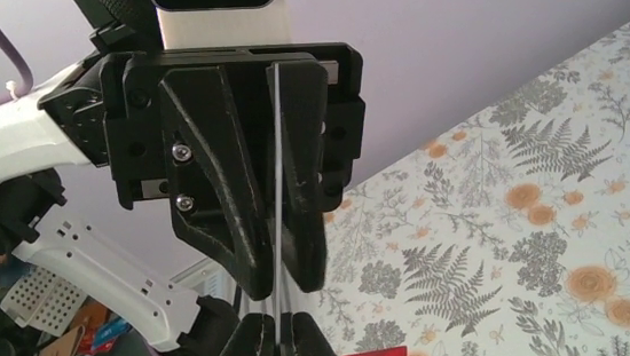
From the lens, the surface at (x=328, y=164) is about 21 cm away.
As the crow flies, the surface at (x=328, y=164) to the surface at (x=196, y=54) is 7 cm.
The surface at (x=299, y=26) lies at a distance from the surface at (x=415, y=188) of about 29 cm.
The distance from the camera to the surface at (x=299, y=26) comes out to 71 cm.
